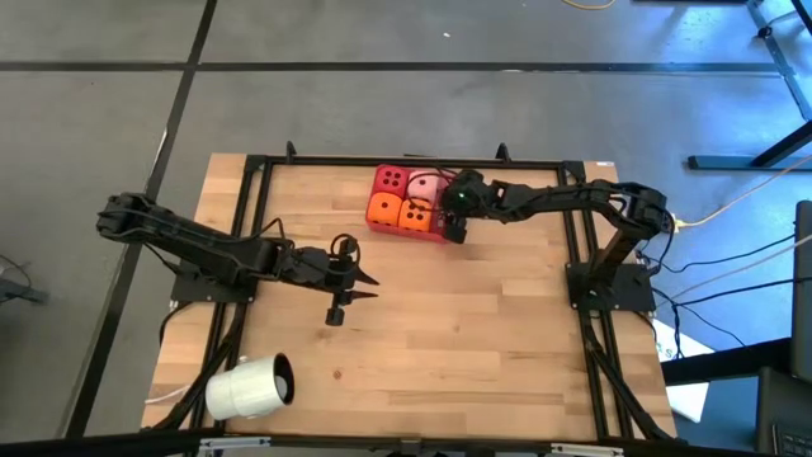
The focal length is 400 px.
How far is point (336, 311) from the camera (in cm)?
78.3
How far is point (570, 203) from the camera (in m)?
0.754
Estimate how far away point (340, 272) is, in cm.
75.6
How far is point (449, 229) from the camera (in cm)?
98.7
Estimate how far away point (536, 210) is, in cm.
82.1
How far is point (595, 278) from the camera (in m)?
0.924
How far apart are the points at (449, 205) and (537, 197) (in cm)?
21.7
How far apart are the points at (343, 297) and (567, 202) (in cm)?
46.8
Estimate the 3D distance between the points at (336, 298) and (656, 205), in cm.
60.9
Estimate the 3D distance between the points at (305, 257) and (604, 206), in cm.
53.3
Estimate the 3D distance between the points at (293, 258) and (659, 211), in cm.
63.1
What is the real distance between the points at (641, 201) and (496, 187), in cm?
28.1
